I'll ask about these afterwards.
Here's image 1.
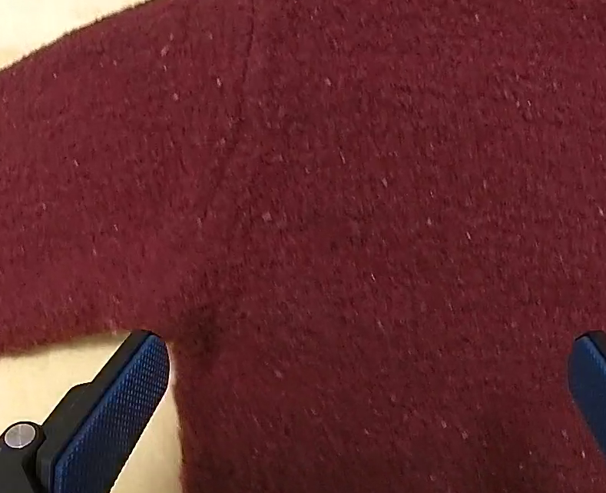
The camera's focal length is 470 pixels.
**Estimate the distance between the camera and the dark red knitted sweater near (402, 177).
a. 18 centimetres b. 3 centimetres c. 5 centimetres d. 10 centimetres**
a. 18 centimetres

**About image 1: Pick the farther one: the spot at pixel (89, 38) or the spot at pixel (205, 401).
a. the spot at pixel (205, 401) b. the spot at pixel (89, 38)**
b. the spot at pixel (89, 38)

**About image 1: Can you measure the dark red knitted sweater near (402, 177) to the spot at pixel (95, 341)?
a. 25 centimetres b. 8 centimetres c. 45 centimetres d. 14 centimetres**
d. 14 centimetres

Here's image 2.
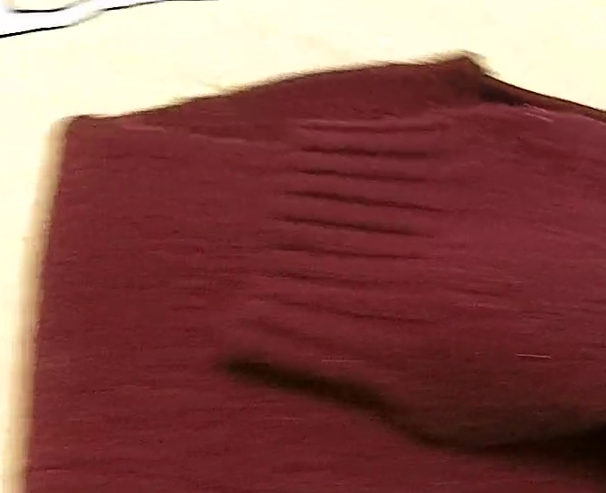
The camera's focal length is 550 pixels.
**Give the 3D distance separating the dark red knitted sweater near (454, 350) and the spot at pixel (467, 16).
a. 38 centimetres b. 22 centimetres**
b. 22 centimetres

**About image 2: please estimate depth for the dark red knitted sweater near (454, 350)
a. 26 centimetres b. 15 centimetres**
b. 15 centimetres

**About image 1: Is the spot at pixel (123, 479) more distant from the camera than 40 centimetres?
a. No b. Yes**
a. No

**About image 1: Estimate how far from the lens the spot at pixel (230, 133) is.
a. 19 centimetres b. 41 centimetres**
a. 19 centimetres

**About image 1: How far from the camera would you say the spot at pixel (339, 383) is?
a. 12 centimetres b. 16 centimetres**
b. 16 centimetres

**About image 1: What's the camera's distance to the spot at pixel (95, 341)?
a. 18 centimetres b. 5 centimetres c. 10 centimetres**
a. 18 centimetres

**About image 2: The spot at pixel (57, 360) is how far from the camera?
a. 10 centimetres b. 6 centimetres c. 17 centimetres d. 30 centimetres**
c. 17 centimetres

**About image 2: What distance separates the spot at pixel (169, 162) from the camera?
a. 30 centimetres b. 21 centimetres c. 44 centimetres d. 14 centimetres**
b. 21 centimetres

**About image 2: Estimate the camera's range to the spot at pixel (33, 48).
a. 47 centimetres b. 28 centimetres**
b. 28 centimetres

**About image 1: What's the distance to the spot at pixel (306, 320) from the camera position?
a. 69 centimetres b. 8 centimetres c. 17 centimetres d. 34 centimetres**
c. 17 centimetres

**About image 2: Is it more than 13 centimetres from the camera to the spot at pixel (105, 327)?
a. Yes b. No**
a. Yes

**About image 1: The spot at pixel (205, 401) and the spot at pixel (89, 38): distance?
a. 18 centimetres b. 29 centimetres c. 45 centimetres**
a. 18 centimetres

